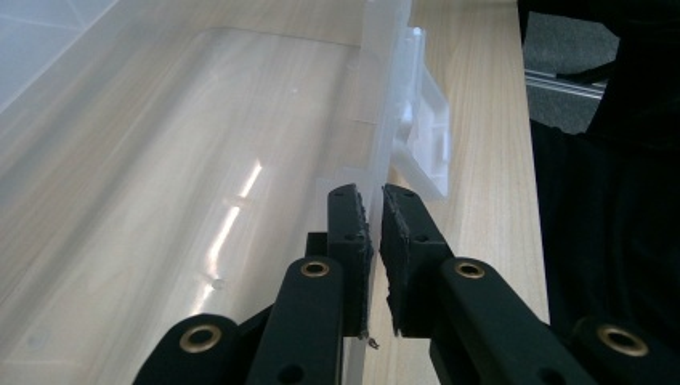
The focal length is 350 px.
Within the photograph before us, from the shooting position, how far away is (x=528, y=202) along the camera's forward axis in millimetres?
231

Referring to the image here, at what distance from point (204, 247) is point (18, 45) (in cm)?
24.7

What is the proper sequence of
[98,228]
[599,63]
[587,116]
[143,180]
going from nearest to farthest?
[98,228] < [143,180] < [587,116] < [599,63]

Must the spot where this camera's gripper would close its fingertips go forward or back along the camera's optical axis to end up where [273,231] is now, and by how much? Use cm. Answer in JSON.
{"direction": "forward", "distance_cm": 9.8}

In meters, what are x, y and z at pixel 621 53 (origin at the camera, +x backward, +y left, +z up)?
(-0.391, -0.321, 0.156)

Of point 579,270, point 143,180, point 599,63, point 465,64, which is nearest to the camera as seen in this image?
point 143,180

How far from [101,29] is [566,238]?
445mm

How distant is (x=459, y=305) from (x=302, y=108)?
22.9cm

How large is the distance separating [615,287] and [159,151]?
34.1cm

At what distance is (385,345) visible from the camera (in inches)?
7.09

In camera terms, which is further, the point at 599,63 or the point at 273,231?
the point at 599,63

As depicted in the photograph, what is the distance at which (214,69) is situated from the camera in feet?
0.946

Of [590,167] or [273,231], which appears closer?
[273,231]

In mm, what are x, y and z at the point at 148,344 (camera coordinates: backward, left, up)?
(-174, 96, -77)

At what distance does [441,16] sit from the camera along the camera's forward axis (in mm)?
349

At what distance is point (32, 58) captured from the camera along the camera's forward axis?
281mm

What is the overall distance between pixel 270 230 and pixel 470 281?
16.0 cm

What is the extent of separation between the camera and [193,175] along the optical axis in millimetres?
230

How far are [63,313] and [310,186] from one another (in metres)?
0.150

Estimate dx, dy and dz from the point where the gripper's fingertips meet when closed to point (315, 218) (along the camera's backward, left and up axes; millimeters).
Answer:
(-104, 25, -10)

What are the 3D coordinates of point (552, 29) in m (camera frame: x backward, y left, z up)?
(-1.415, -0.880, 0.665)

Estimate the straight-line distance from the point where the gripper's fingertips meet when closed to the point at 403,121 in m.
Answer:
0.050

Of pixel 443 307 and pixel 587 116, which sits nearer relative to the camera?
pixel 443 307

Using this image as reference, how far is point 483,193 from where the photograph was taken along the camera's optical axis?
0.234 metres

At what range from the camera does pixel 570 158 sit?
0.337m

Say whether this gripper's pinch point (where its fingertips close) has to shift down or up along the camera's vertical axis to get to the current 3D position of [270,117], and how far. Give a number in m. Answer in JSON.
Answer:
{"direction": "up", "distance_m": 0.062}

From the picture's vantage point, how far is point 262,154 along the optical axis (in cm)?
24.2
